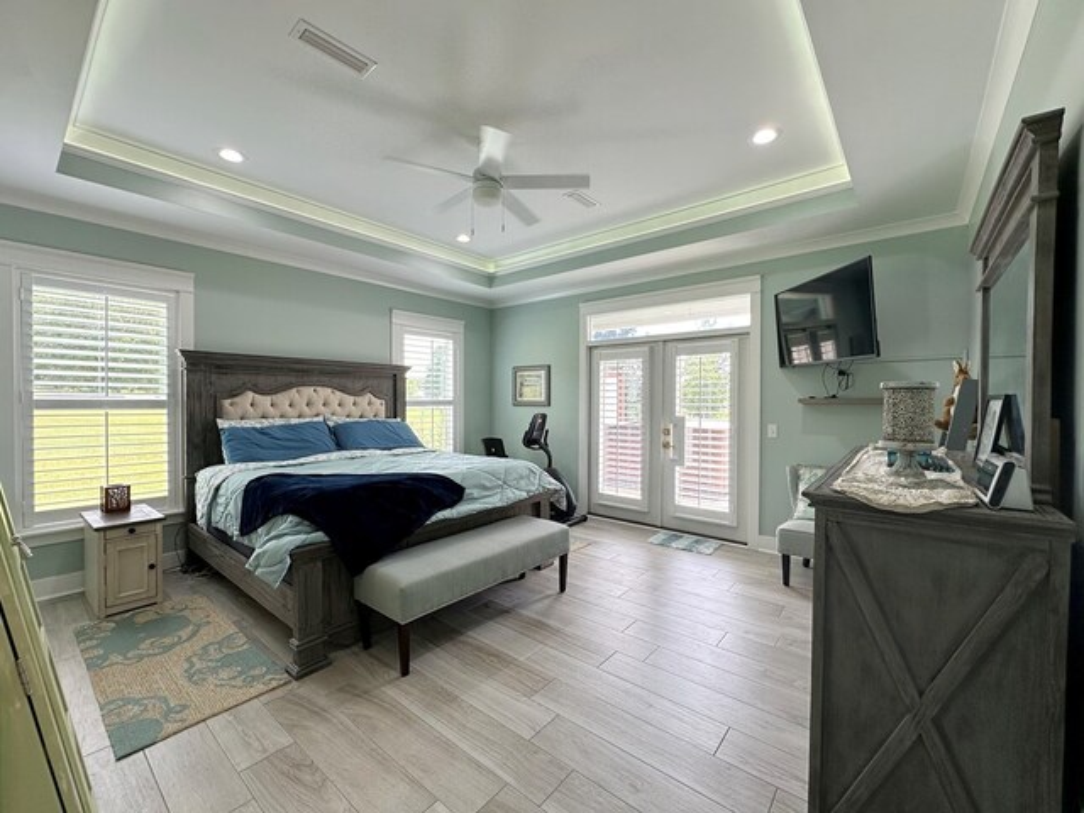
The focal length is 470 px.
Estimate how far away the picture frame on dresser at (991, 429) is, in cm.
165.0
